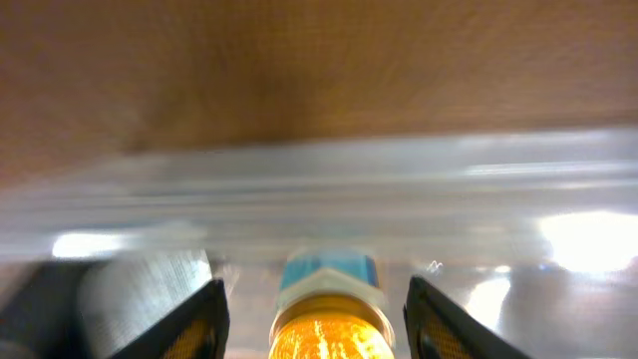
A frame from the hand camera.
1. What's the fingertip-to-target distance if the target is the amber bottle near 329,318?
The amber bottle near 329,318 is 0.9 centimetres away.
